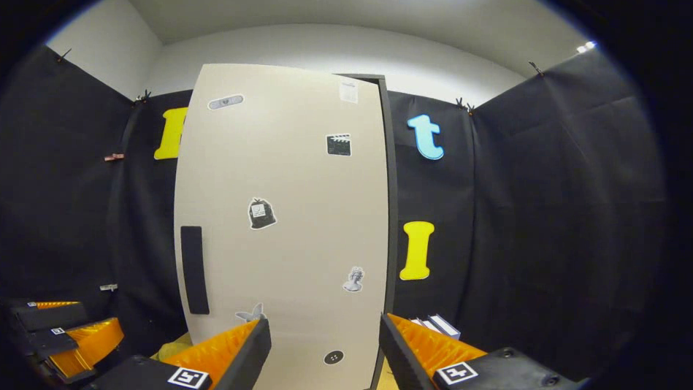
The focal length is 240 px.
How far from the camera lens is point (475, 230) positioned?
3.602 feet

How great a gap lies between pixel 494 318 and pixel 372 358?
0.83 meters

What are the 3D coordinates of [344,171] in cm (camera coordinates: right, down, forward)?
(-0.3, -4.6, 39.5)

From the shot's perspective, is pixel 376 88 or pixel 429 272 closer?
pixel 376 88

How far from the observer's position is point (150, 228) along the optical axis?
719 millimetres

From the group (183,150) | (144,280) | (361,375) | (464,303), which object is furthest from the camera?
(464,303)

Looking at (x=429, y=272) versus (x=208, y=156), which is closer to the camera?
(x=208, y=156)

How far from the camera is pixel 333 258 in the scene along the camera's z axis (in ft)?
1.21

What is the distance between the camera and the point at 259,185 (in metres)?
0.33

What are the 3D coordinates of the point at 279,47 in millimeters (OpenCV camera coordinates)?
(-379, -1080, 1167)

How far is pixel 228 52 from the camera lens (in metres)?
1.02

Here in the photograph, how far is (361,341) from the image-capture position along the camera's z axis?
0.37 metres

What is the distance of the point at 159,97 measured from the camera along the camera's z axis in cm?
79.3

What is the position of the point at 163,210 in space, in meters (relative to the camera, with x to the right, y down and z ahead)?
(-0.769, 0.058, 0.768)

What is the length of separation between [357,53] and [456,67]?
731 mm

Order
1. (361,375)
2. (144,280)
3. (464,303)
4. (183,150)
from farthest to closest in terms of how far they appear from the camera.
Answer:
(464,303), (144,280), (361,375), (183,150)

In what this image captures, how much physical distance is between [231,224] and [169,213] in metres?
0.74

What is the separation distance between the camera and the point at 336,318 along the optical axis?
35.6 cm

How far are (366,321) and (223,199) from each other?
13.73 inches

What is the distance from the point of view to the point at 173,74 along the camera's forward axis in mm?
847

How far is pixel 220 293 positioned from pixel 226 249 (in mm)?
80

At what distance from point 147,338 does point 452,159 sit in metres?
1.84

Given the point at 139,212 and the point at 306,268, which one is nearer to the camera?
the point at 306,268
